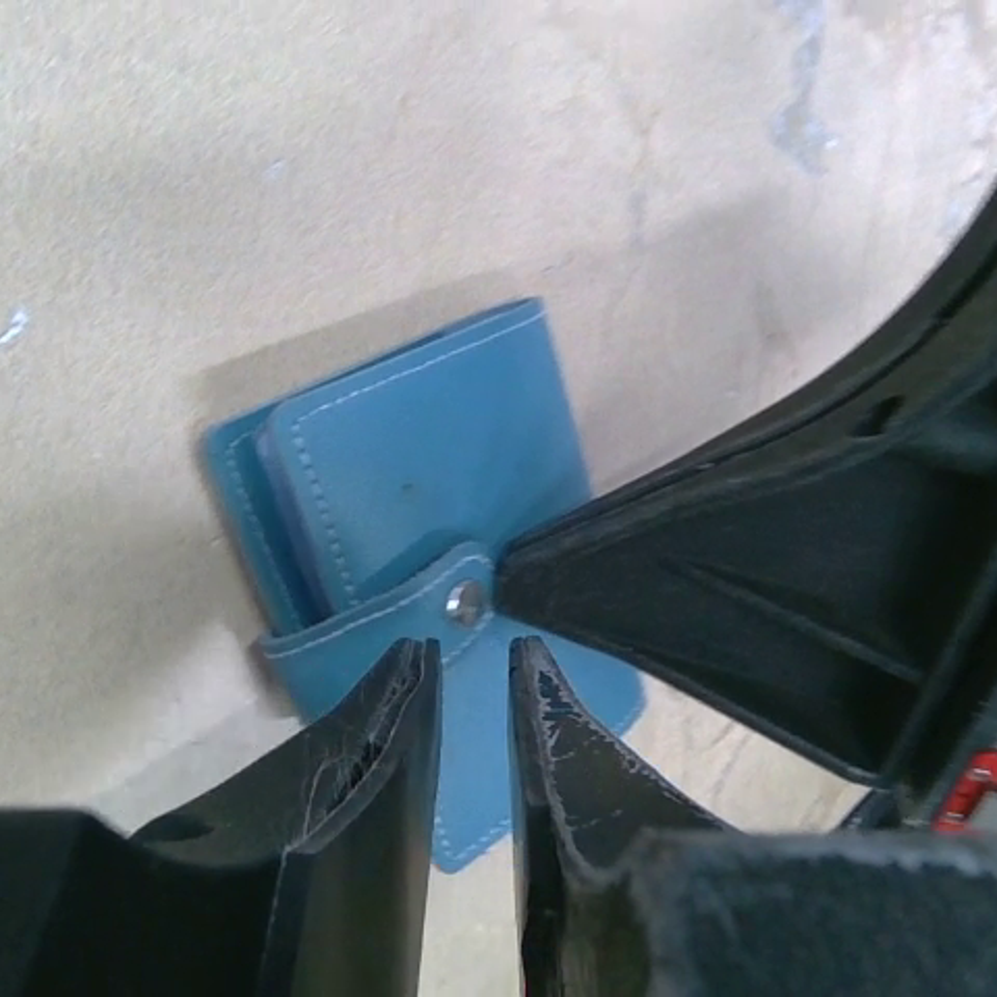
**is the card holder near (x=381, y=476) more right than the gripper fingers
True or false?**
False.

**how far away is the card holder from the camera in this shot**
~16.7 cm.

